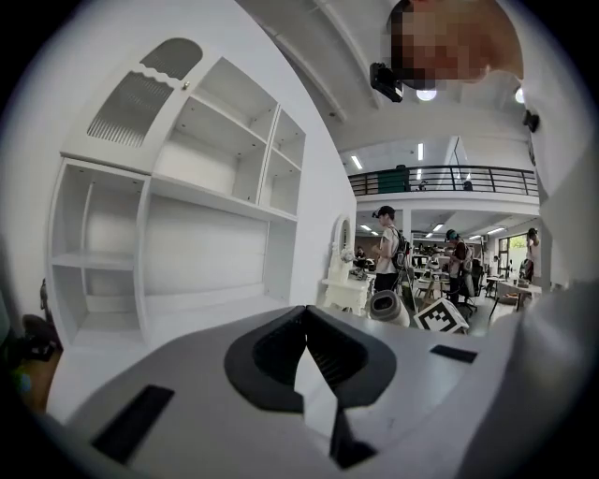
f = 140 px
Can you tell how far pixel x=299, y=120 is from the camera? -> About 112.6 centimetres.
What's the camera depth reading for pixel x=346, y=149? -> About 438.1 centimetres.
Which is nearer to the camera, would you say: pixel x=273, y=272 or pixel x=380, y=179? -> Pixel x=273, y=272.
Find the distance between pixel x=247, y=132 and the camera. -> About 50.7 centimetres.
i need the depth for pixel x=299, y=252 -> About 118.1 centimetres.
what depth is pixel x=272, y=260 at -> About 89.4 centimetres.
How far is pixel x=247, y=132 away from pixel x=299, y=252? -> About 91.6 centimetres.
